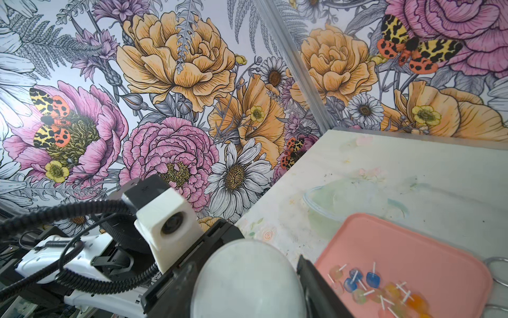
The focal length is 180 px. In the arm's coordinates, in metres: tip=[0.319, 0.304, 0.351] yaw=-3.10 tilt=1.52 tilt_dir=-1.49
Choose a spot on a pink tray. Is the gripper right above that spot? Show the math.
Pink tray: pixel (443, 273)
Going straight down, the gripper lands at: (250, 267)
Offset right in the picture ≈ 0.137 m
Offset up in the picture ≈ 0.114 m (measured in the arm's xy plane; from this camera angle, the point appears below the landing spot)
Picture right, in the arm's axes = (cos(yaw), sin(yaw)) = (cos(-3.10), sin(-3.10)) = (-0.999, -0.042)
Picture up, in the arm's axes = (-sin(yaw), cos(yaw)) = (0.042, -0.999)
Move = offset right × picture right + offset up × picture up = 0.137 × (-0.999, -0.042) + 0.114 × (0.042, -0.999) = (-0.132, -0.120) m
New position = tip + move = (0.319, 0.304) + (-0.132, -0.120) = (0.187, 0.184) m
Distance to move = √((-0.132)² + (-0.120)²) = 0.178 m
Lined up (within 0.02 m)? 0.178 ≥ 0.02, so no
